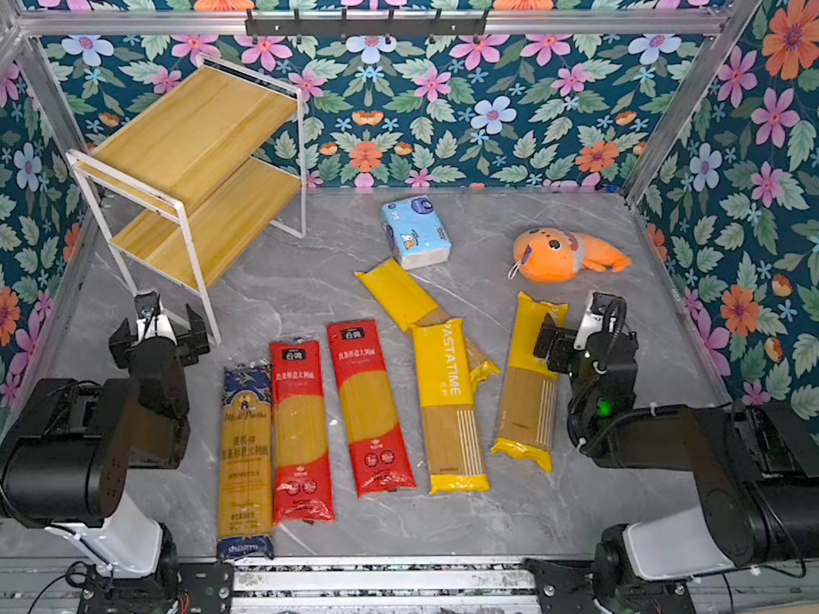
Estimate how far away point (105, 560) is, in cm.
58.7
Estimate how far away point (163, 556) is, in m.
0.677
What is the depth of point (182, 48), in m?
1.004
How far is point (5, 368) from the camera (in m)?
0.967
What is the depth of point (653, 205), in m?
1.207
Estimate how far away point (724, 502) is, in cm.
46.9
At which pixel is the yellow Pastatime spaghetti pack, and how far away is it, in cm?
(442, 349), 94.6 cm
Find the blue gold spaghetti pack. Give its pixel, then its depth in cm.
(248, 477), 83.5 cm
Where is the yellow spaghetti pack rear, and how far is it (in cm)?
(412, 305), 102.7 cm
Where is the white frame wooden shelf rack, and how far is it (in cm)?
(212, 162), 81.5 cm
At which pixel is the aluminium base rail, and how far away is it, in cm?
(41, 611), 75.0 cm
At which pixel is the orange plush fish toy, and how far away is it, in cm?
(546, 254), 101.5 cm
